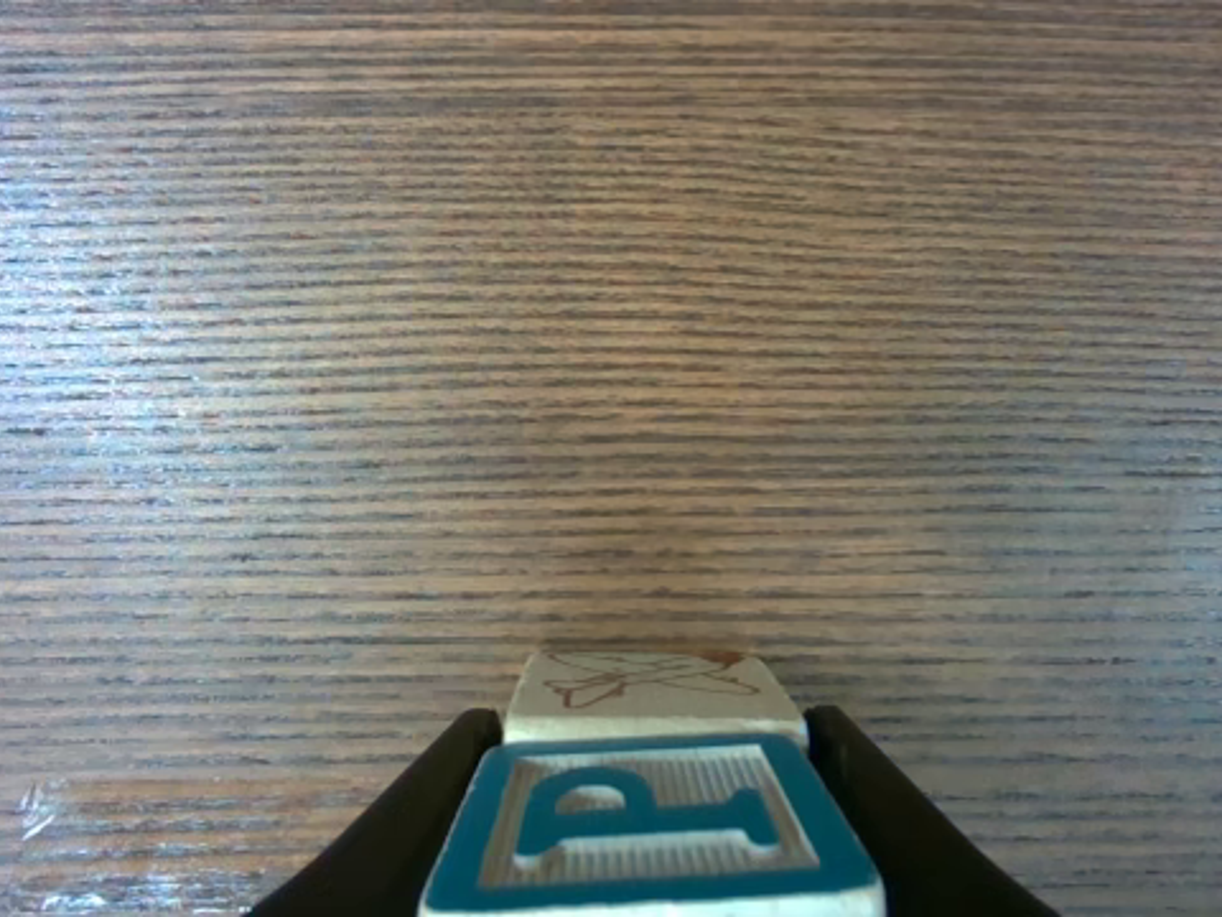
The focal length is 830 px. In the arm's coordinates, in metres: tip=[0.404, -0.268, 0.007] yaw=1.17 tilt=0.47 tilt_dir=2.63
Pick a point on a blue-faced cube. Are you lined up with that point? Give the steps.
Blue-faced cube: pixel (625, 826)
Where the gripper would land: (645, 712)
Gap right in the picture: about -0.004 m
Gap up in the picture: about 0.006 m, ignoring height (the point only appears below the landing spot because of the viewpoint)
Picture right, in the arm's axes = (cos(yaw), sin(yaw)) = (cos(1.17), sin(1.17)) = (0.390, 0.921)
Picture up, in the arm's axes = (-sin(yaw), cos(yaw)) = (-0.921, 0.390)
Move = gap right * picture right + gap up * picture up = -0.004 * (0.390, 0.921) + 0.006 * (-0.921, 0.390) = (-0.007, -0.001) m
New position = tip + move = (0.404, -0.268) + (-0.007, -0.001) = (0.397, -0.269) m
Distance to move = sqrt((-0.007)^2 + (-0.001)^2) = 0.007 m
Lined up (within 0.02 m)? 0.007 < 0.02, so yes
